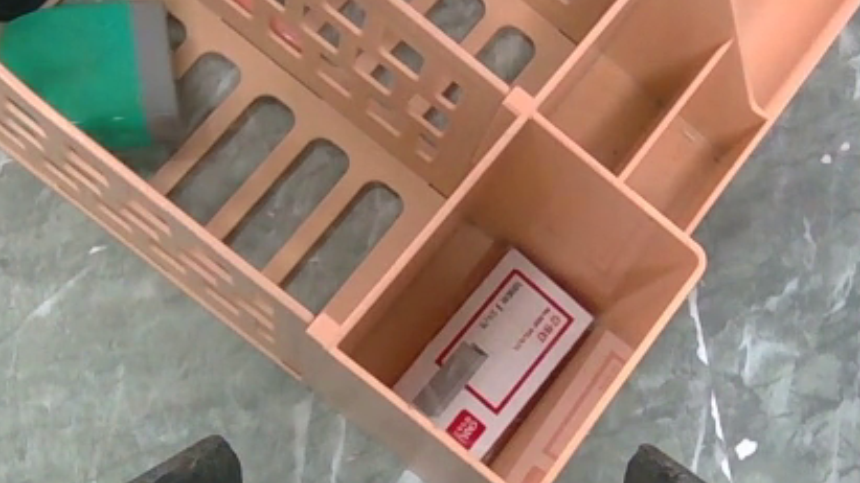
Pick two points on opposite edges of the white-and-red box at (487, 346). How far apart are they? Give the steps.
True size ≈ 3.7 cm
Edges: (452, 318), (539, 389)
Size in the image = √((539 - 452)² + (389 - 318)²) = 112 px
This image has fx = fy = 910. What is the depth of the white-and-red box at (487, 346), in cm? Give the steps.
Distance = focal length × true size / size in the image = 910 × 3.7 / 112 = 30.1 cm
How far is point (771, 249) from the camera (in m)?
0.344
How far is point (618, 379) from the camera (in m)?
0.228
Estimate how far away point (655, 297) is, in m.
0.254
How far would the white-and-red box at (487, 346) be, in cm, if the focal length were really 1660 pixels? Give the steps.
Distance = focal length × true size / size in the image = 1660 × 3.7 / 112 = 54.8 cm
